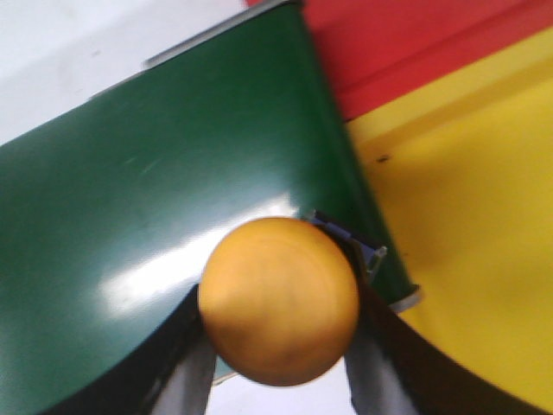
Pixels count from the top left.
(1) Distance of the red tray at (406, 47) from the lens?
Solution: About 257 millimetres.
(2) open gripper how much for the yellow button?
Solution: About 36 millimetres.
